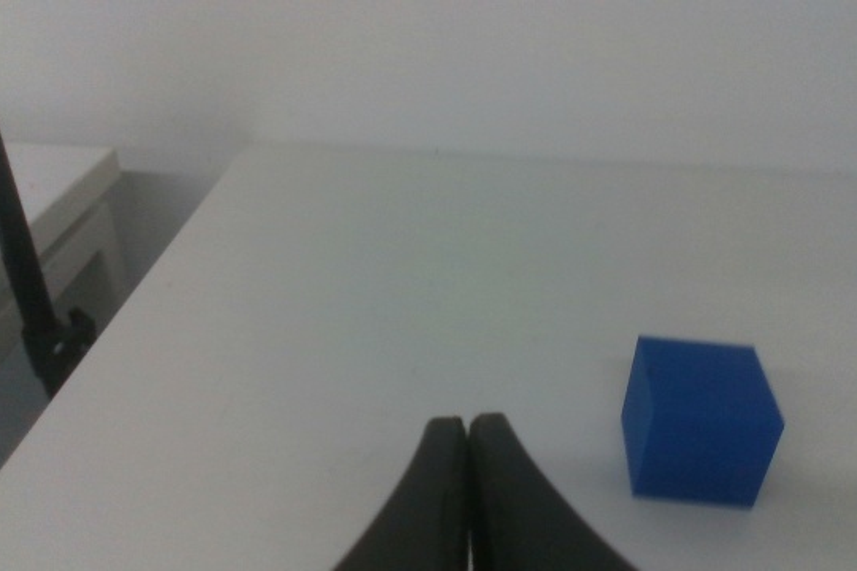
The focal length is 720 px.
Does the TCP fall short of the blue cube after 8 centimetres along its heading?
Answer: yes
The blue cube is on the left or the right of the end effector?
Answer: right
left or right of the jaws: the black pole
Answer: left
How much farther forward along the approach axis is the black pole than the fingertips (cm)?
Answer: 28.8 centimetres
